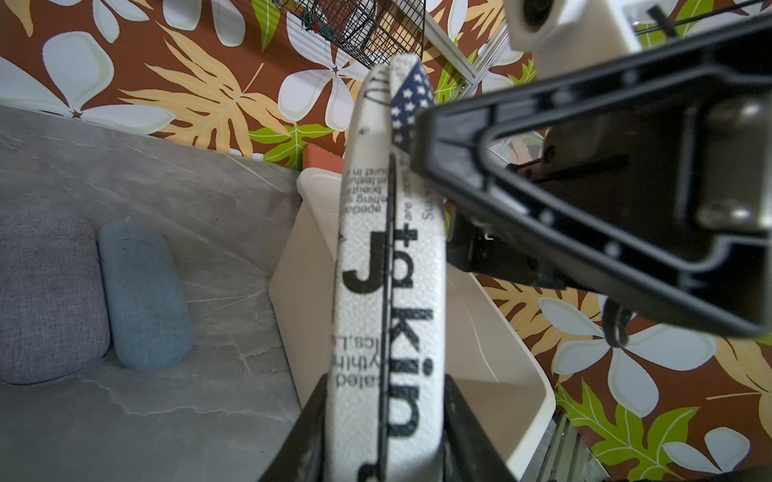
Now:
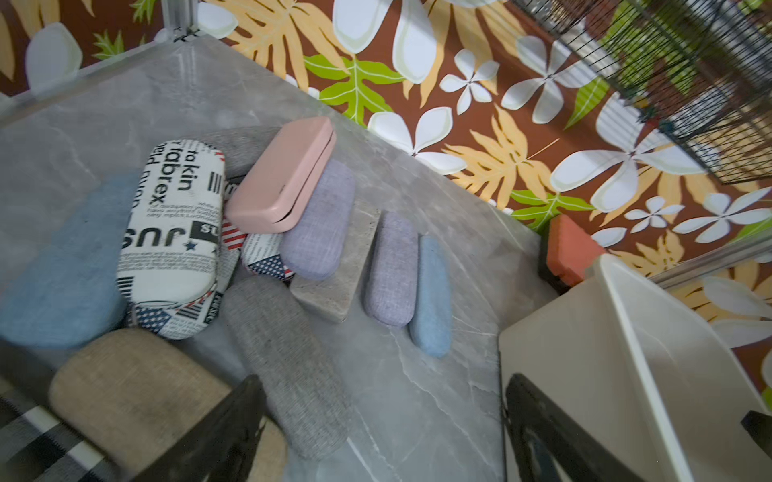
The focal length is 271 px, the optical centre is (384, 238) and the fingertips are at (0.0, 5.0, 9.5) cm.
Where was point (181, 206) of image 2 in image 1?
out of view
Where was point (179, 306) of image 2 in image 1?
out of view
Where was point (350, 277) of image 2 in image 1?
out of view
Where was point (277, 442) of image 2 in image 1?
out of view
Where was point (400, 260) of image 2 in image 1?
[51, 278]
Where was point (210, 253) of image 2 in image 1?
out of view
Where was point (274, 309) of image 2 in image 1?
out of view
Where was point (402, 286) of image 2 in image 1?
[64, 313]
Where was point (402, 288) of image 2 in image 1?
[66, 317]
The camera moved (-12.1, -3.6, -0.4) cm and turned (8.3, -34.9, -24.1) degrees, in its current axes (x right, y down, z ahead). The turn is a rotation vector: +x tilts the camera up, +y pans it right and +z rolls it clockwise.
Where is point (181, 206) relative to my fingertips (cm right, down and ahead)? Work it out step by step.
Same point in image 1: out of view, so can't triangulate
Depth ~ 22.2 cm
Right of the camera = (x - centre x) * depth / focal length = (181 - 384) * 22.2 / 271 = -16.6 cm
Down from the camera = (y - centre y) * depth / focal length = (206 - 238) * 22.2 / 271 = -2.6 cm
From the fingertips = (right, down, depth) - fingertips = (-16.6, -2.6, 22.2) - (0.0, 5.0, 9.5) = (-16.6, -7.6, 12.7) cm
Is that point where the fingertips would close? no
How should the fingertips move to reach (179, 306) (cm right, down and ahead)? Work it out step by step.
Same point in image 1: out of view, so can't triangulate
Depth ~ 20.3 cm
Right of the camera ~ -15.4 cm
Down from the camera ~ 4.8 cm
From the fingertips = (right, down, depth) - fingertips = (-15.4, 4.8, 20.3) - (0.0, 5.0, 9.5) = (-15.4, -0.2, 10.8) cm
Is that point where the fingertips would close? no
